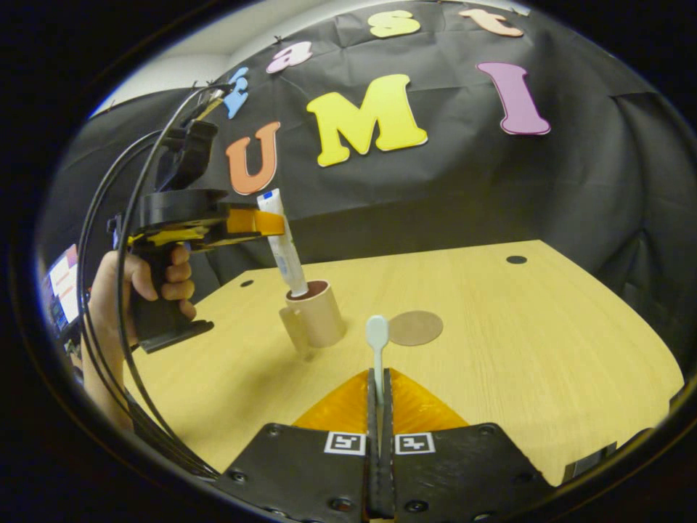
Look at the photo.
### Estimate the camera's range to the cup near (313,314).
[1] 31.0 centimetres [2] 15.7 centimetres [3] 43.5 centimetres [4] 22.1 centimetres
1

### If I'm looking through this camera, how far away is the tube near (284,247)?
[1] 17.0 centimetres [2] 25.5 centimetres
2

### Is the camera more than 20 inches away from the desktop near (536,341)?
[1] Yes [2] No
2

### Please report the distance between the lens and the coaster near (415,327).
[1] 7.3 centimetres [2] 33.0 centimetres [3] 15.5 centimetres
2

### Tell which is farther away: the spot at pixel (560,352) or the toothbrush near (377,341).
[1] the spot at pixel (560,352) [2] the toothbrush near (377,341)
1

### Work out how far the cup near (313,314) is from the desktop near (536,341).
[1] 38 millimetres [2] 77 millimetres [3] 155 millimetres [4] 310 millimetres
4

